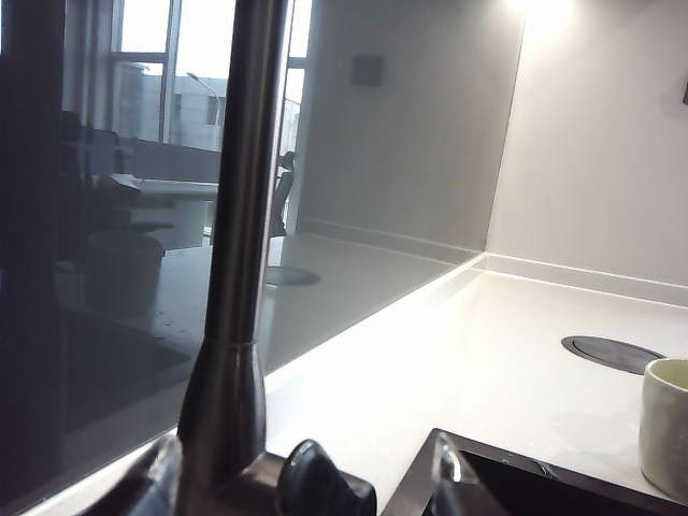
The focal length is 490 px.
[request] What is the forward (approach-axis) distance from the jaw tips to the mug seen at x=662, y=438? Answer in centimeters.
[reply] approximately 21.4 centimeters
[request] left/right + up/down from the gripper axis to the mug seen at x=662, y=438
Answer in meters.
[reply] right 0.258 meters / down 0.239 meters
